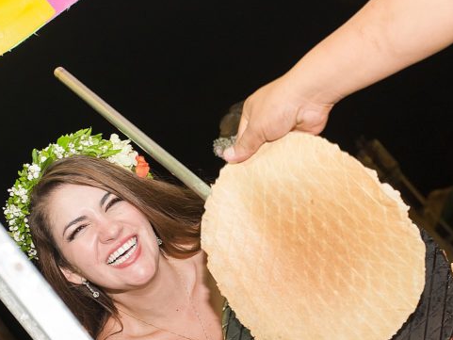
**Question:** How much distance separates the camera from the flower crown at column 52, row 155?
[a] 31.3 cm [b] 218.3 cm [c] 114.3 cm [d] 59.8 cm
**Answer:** [c]

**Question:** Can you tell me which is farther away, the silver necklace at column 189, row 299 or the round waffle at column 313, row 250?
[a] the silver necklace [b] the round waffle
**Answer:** [a]

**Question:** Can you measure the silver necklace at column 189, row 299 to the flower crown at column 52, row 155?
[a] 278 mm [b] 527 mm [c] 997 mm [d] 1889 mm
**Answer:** [a]

